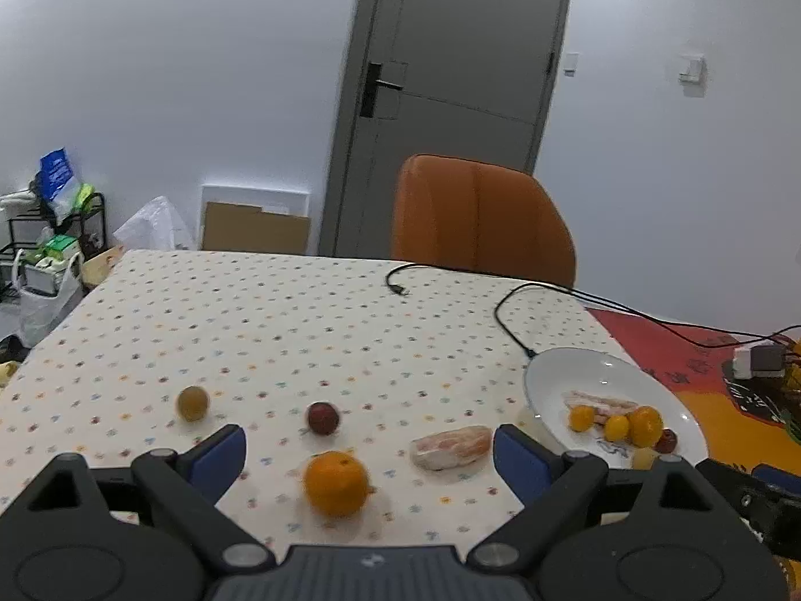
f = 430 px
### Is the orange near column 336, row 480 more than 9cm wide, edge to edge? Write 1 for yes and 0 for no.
0

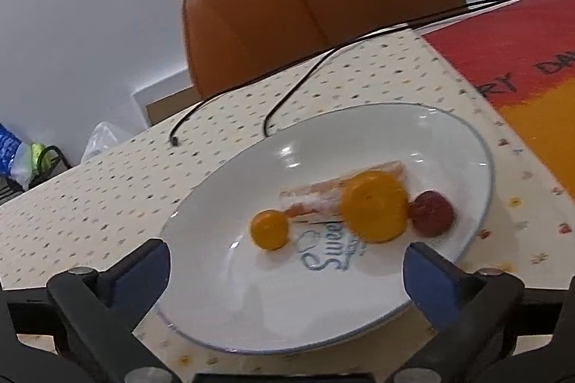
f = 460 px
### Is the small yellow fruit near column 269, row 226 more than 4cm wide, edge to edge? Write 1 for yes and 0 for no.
0

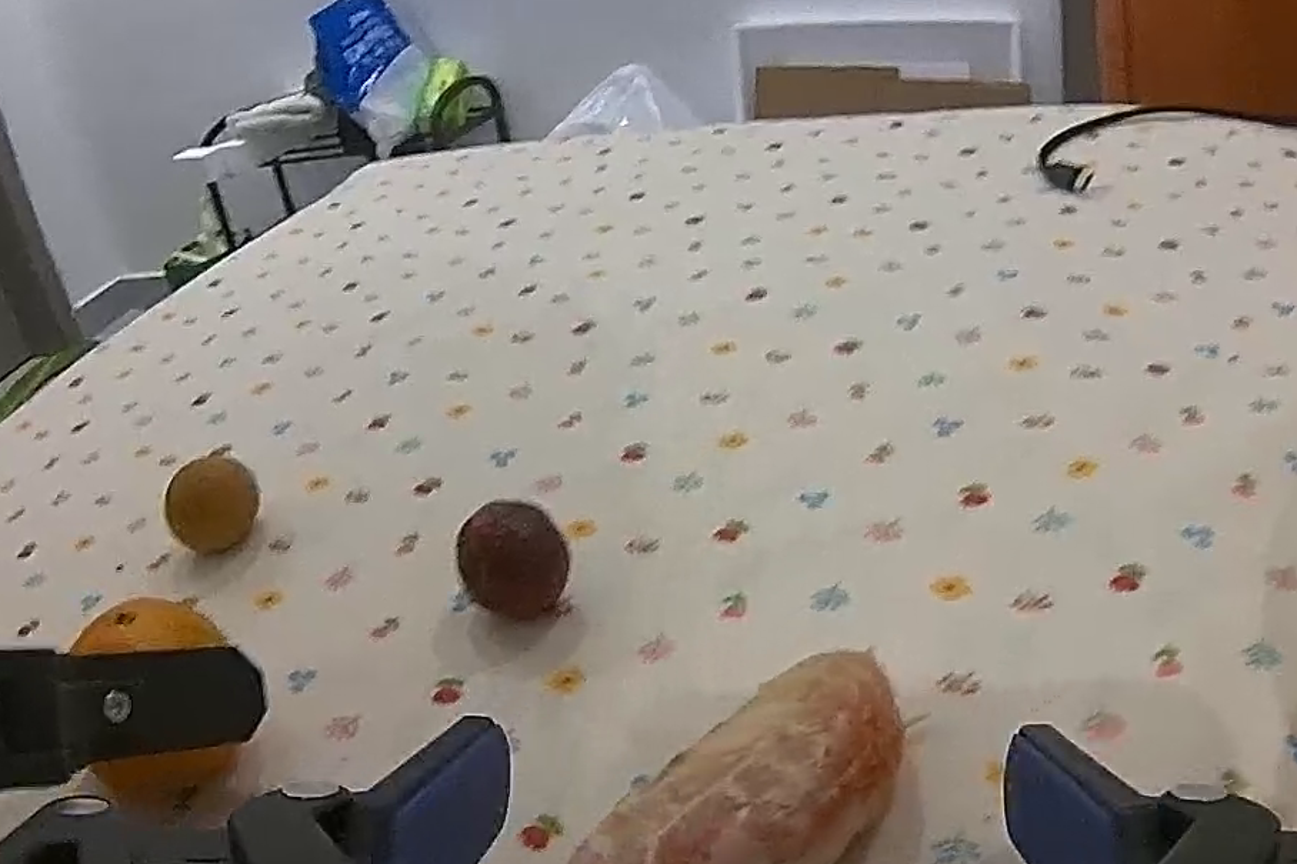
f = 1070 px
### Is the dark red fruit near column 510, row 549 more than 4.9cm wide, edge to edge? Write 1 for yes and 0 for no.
0

